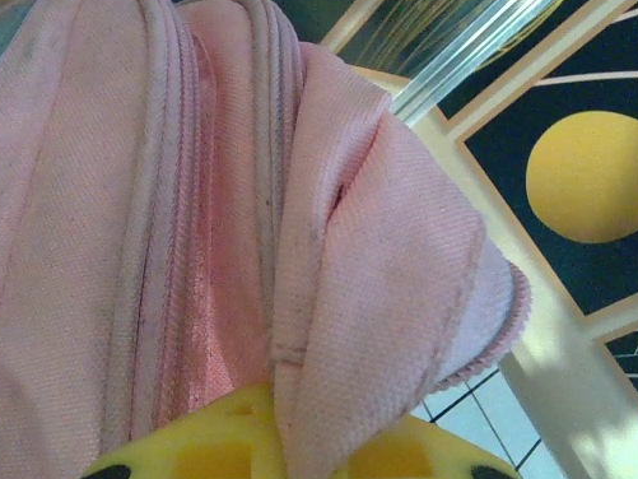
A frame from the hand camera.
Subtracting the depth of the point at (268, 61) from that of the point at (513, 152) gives 0.658m.
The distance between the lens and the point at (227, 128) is 0.107m.
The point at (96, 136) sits 0.113m from the camera.
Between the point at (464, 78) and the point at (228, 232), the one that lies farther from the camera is the point at (464, 78).
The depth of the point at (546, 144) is 0.733m.
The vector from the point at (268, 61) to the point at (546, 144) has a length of 0.719m.
